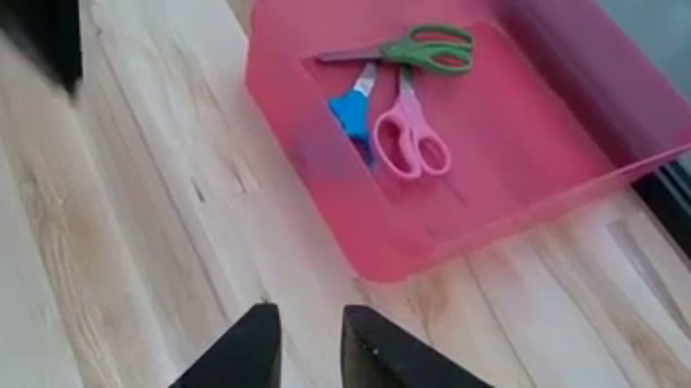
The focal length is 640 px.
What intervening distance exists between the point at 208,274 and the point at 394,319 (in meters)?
0.108

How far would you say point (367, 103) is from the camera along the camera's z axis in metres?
0.444

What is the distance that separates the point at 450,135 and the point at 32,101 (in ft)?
0.901

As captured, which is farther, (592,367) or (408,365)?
(592,367)

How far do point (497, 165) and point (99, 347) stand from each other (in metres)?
0.293

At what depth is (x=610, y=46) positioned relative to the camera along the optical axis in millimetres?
492

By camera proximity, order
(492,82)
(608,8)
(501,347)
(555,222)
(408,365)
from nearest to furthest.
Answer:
(408,365) → (501,347) → (555,222) → (492,82) → (608,8)

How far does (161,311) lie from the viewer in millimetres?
316

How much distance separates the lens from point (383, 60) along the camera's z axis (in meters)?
0.473

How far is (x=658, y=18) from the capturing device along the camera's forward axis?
2.576m

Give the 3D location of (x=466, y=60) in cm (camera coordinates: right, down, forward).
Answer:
(8.5, -9.7, 49.0)

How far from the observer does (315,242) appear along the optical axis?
375 millimetres

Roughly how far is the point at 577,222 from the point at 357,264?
7.05 inches

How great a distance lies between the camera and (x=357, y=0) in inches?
17.18

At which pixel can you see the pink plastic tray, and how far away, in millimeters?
[610,97], 498 millimeters

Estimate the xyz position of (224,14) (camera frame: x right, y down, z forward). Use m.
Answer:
(-0.086, -0.126, 0.452)

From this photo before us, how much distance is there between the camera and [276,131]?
0.404m

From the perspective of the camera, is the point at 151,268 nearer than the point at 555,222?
Yes
